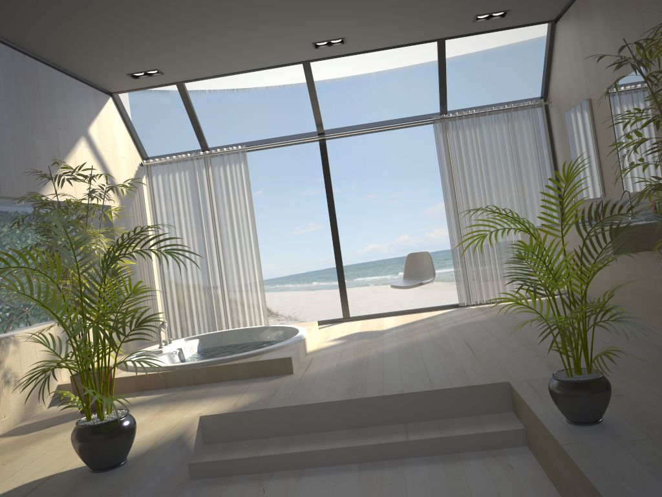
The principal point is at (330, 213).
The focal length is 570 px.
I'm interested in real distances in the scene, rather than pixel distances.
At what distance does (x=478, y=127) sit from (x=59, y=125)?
13.6 ft

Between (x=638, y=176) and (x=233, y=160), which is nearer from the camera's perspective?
(x=638, y=176)

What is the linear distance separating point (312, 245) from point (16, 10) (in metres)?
13.0

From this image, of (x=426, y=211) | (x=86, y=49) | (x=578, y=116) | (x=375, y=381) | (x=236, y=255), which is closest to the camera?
(x=375, y=381)

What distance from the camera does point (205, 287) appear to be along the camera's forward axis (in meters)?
6.39

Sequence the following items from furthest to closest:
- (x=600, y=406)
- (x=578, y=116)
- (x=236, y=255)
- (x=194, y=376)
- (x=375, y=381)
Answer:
(x=236, y=255), (x=578, y=116), (x=194, y=376), (x=375, y=381), (x=600, y=406)

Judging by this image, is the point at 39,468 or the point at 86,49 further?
the point at 86,49

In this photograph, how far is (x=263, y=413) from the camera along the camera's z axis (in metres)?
3.40

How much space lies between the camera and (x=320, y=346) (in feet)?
16.8

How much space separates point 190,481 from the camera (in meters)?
3.14

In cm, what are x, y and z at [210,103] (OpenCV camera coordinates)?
(-341, -314, 1619)

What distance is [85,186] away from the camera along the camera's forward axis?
17.0 feet

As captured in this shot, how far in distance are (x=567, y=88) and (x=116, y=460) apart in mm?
4946

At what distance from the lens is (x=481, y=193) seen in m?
6.18

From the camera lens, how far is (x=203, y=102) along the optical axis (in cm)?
1612

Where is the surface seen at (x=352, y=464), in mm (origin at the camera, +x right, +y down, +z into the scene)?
(113, 1343, 3075)

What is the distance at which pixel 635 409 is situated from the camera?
259 centimetres

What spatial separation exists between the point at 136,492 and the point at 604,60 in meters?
4.44

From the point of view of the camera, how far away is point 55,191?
4074mm

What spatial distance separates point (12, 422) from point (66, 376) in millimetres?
696

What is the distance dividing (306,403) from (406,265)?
2.88 metres

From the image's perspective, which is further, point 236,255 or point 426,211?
point 426,211

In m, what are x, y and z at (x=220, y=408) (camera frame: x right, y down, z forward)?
(-0.68, 1.20, 3.54)
